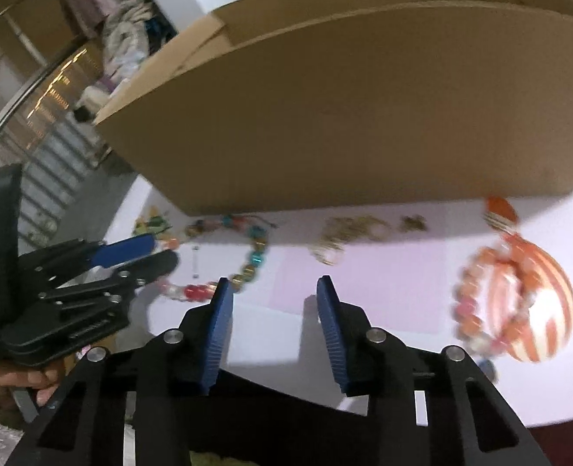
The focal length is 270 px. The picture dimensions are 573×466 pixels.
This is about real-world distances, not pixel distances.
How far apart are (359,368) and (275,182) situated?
0.12 metres

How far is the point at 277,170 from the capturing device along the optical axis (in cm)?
14.7

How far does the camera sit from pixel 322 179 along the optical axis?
0.15 m

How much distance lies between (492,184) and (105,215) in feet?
5.56

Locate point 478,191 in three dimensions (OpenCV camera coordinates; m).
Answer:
(0.108, -0.022, 0.121)

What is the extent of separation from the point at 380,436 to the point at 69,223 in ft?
7.58

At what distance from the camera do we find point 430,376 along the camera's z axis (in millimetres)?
66

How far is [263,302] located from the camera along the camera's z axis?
0.16m

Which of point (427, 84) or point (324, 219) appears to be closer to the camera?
point (427, 84)

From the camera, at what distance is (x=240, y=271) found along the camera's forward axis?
17.5cm

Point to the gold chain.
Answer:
(340, 235)

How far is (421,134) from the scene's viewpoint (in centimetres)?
9.7

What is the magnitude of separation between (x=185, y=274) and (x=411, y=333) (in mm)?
159

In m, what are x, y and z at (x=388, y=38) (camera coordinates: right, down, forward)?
(0.032, -0.060, 0.063)

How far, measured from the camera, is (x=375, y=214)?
0.16 m

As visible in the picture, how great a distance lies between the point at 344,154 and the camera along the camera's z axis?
4.88 inches

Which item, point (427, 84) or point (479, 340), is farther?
point (479, 340)

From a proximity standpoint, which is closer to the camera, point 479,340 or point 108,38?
point 479,340
